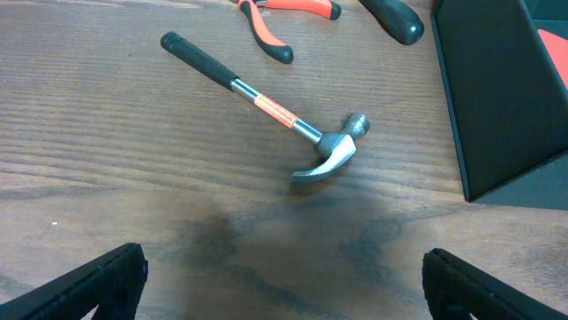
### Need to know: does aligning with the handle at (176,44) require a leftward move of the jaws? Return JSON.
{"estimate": true}

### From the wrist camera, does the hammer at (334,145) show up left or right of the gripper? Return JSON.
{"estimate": "right"}

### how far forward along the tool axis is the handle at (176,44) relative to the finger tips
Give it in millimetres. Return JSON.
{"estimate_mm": 180}

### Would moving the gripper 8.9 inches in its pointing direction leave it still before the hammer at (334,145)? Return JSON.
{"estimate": false}

